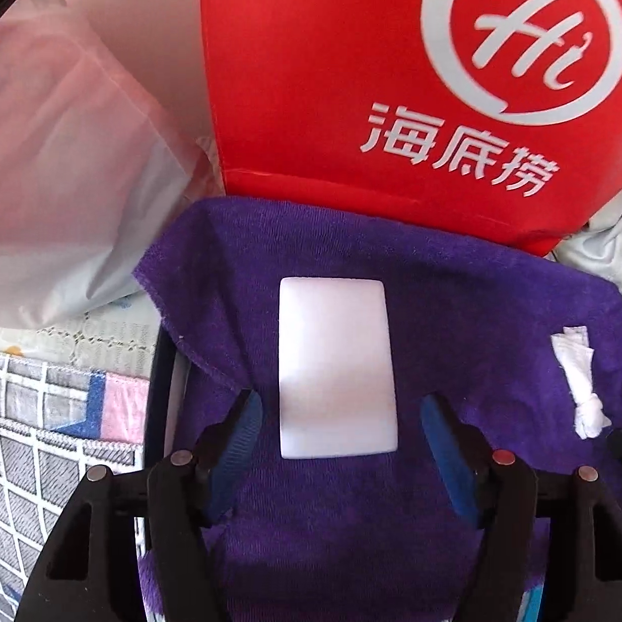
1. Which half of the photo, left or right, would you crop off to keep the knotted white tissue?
left
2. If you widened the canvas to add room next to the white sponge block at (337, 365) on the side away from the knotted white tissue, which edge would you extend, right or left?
left
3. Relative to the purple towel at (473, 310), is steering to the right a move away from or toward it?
toward
